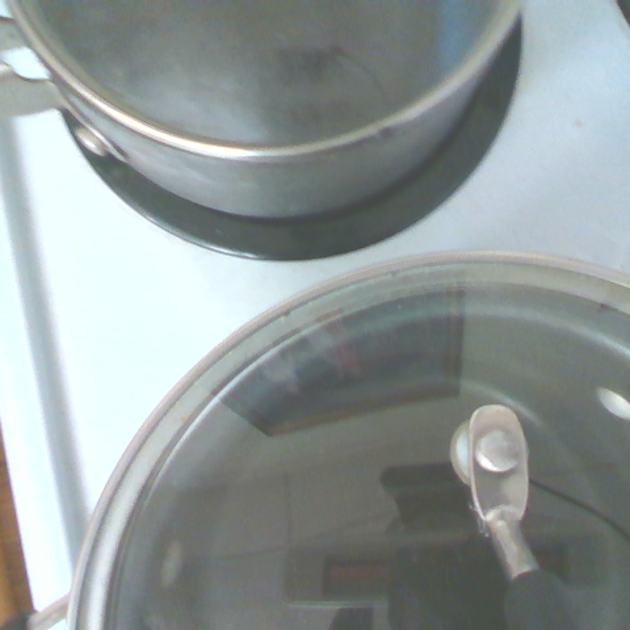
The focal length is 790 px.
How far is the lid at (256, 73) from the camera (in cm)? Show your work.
Real size: about 12.3 cm
Endpoints: (54, 73), (473, 73)
Size in the image = 473 - 54 = 419 px
Depth = focal length * real size / size in the image = 790 * 12.3 / 419 = 23.2 cm
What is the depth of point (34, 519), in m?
0.309
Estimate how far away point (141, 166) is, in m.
0.279
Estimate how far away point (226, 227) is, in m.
0.325
